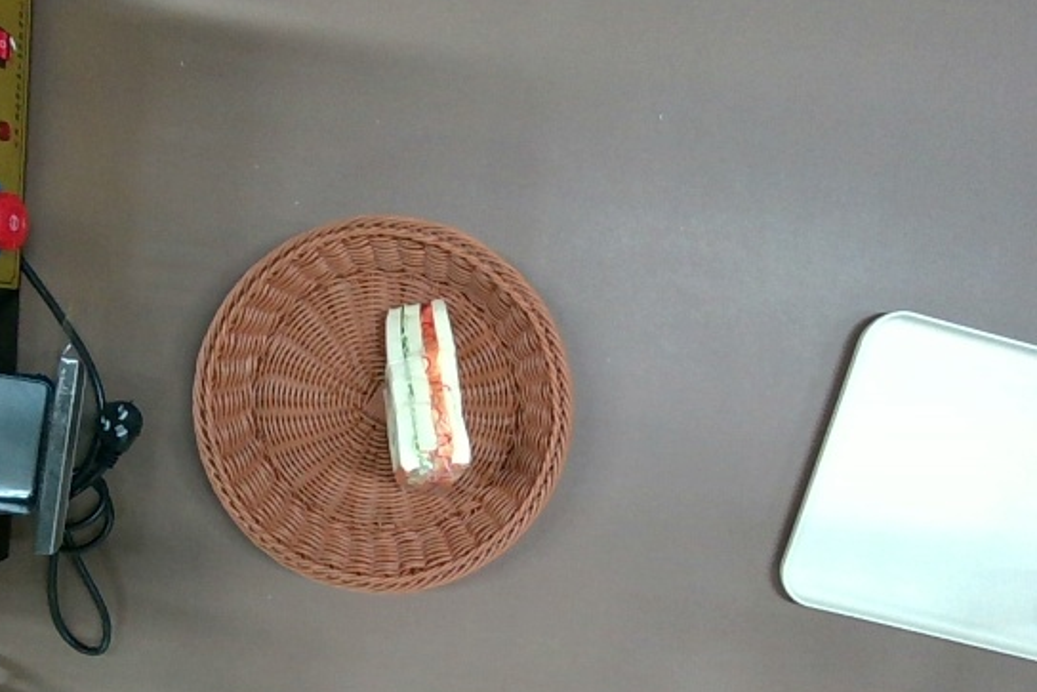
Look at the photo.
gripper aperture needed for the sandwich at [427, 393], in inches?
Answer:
Roughly 2.1 in.
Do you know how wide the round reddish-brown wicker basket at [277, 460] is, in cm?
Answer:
29.2 cm wide.
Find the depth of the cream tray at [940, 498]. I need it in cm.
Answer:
About 64.2 cm.
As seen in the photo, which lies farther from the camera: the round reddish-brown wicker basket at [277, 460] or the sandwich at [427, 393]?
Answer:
That would be the round reddish-brown wicker basket.
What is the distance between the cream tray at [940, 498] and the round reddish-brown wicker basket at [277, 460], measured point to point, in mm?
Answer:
It's about 575 mm.
